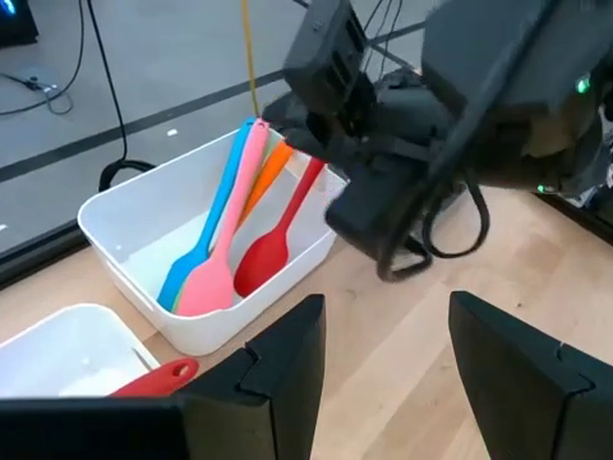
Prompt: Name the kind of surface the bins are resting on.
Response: They are resting on a light wooden surface.

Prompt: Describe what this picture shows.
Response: A dark robotic arm reaches over a white bin of colorful utensils, with another white bin nearby and black gripper fingers in the foreground.

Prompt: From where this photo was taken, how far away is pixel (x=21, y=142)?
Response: 66.7 inches.

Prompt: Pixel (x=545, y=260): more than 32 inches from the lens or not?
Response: Nope.

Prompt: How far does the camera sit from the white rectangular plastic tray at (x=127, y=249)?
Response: 15.2 inches.

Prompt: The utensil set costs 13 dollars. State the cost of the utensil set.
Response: The utensil set costs 13 dollars.

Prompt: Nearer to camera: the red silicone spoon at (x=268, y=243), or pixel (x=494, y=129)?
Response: Pixel (x=494, y=129).

